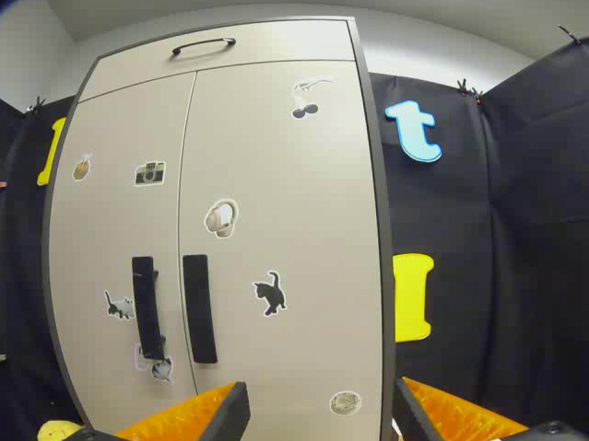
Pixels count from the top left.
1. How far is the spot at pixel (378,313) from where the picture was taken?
31.8cm.
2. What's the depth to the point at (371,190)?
34.1cm.
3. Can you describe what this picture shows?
A pale cabinet with dark handles and stickers of cats and other things stands in front of a black backdrop with colourful letter shapes on it, with orange gripper fingers at the bottom edge.
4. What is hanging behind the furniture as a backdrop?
Black fabric or sheeting
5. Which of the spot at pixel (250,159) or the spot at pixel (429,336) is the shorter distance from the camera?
The spot at pixel (250,159).
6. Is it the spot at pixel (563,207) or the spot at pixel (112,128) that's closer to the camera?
The spot at pixel (112,128).
